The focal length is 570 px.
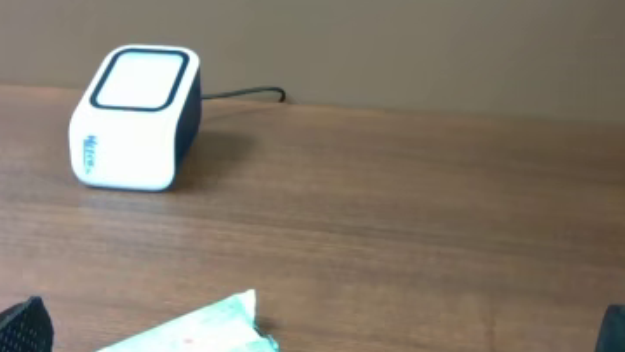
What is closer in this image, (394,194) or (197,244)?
(197,244)

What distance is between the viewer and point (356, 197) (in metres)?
0.468

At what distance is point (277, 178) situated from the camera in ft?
1.610

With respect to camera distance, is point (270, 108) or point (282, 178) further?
point (270, 108)

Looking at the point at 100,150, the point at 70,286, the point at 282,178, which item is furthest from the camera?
the point at 282,178

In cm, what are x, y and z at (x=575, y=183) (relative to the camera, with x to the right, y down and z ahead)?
(23.0, 0.7, 49.1)

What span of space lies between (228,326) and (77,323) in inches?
4.20

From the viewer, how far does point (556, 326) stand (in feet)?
1.145

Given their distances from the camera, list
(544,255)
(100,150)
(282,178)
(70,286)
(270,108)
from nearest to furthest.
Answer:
(70,286)
(544,255)
(100,150)
(282,178)
(270,108)

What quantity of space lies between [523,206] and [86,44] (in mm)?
497

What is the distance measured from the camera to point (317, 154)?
53.2 cm

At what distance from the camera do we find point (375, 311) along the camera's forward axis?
1.178 feet

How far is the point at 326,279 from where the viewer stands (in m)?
0.382

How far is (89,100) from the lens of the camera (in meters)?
0.468

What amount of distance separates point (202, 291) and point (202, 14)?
13.48 inches

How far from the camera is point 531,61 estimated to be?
0.580 meters

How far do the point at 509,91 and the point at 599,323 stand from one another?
12.23 inches

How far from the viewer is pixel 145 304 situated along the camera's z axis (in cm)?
36.2

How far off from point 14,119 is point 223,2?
0.249 m

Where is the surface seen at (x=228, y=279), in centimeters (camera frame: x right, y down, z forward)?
(-5.5, 6.7, 38.1)

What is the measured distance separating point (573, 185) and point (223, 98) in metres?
0.373

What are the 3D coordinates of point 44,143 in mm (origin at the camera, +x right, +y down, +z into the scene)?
(-256, -31, 543)
